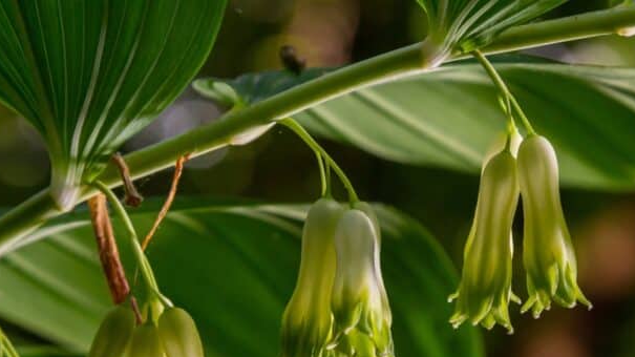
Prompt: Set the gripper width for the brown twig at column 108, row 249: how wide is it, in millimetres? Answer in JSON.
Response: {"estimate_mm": 2}

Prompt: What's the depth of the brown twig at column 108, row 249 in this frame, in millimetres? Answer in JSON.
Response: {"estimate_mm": 161}

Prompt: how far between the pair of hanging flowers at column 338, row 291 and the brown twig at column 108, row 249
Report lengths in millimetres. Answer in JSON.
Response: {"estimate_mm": 23}

